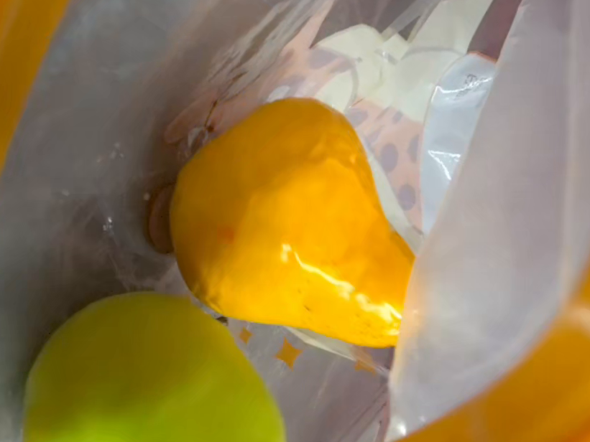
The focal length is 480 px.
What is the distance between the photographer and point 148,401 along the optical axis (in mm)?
116

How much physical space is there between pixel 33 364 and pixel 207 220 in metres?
0.063

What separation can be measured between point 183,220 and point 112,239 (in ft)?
0.077

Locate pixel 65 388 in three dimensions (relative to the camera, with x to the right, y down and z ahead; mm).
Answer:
(-59, 41, 115)

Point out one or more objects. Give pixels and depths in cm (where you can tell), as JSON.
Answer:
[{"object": "zip-top bag", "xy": [515, 189]}, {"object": "pear", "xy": [283, 219], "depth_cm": 14.7}, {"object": "green fruit", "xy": [153, 428], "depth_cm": 11.5}]

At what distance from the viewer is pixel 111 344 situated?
121mm

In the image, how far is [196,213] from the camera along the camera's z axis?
0.488 ft

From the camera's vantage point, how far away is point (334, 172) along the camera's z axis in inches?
6.00

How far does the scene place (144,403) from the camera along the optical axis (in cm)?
11.6

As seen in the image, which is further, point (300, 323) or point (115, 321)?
point (300, 323)

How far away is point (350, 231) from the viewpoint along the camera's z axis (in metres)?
0.154

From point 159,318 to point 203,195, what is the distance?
0.127 ft

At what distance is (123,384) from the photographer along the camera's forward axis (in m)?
0.116

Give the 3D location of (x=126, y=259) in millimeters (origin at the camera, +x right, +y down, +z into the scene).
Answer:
(-57, 12, 156)

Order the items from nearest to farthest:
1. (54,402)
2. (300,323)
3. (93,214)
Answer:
(54,402) < (93,214) < (300,323)

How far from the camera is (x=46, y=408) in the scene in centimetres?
11.5

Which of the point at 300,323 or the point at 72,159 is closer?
the point at 72,159

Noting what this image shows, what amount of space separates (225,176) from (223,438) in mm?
71
